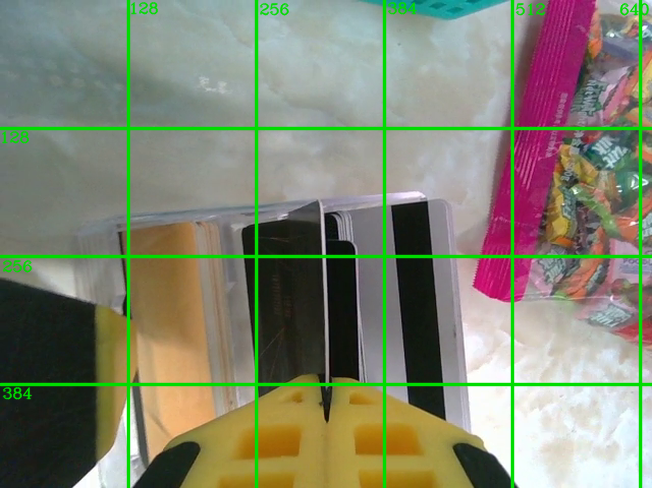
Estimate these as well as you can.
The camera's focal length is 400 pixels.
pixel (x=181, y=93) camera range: 16.8cm
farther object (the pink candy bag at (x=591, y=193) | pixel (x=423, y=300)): The pink candy bag at (x=591, y=193)
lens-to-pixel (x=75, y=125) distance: 15.3cm
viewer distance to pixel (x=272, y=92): 18.3cm
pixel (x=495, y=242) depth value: 21.7cm
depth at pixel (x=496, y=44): 23.5cm
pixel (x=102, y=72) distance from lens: 15.7cm
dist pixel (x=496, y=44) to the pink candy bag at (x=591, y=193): 10.2cm
